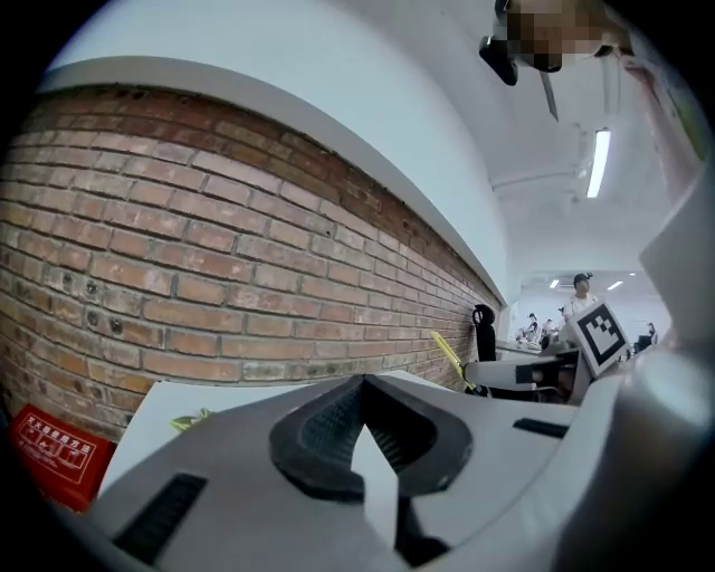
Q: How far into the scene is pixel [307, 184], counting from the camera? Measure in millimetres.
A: 427 mm
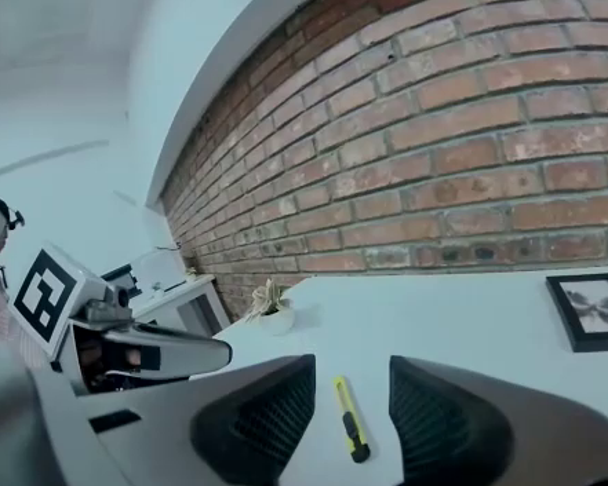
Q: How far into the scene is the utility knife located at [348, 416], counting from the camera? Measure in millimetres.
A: 141 mm
